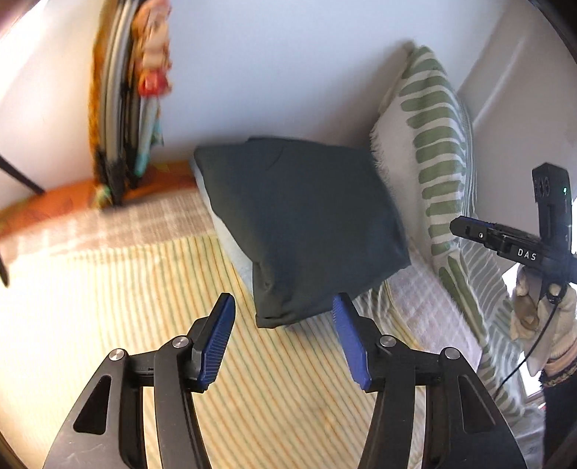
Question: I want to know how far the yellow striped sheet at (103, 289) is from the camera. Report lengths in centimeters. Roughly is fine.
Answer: 17 centimetres

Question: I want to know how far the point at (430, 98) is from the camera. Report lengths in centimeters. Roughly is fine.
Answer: 37 centimetres

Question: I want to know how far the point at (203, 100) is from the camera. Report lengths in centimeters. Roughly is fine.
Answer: 28 centimetres

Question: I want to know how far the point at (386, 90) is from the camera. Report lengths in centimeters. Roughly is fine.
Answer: 45 centimetres

